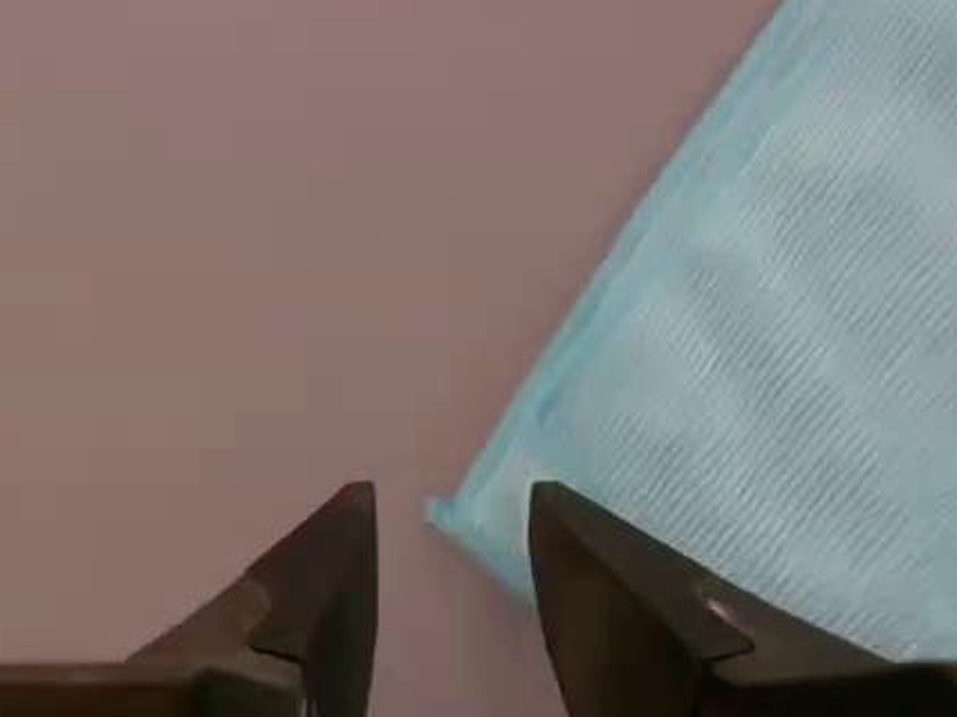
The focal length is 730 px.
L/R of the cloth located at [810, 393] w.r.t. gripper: right
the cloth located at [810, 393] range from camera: 150 millimetres
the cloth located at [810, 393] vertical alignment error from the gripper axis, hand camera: up 4 millimetres
